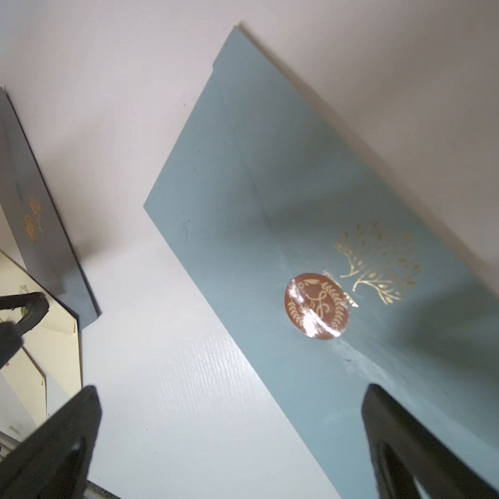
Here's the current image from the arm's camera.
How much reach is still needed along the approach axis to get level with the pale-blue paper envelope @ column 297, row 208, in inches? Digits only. 2.3
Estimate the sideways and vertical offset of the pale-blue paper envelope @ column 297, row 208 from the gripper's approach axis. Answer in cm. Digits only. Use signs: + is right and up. [+3.1, +4.5]
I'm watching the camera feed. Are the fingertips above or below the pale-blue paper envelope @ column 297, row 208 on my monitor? below
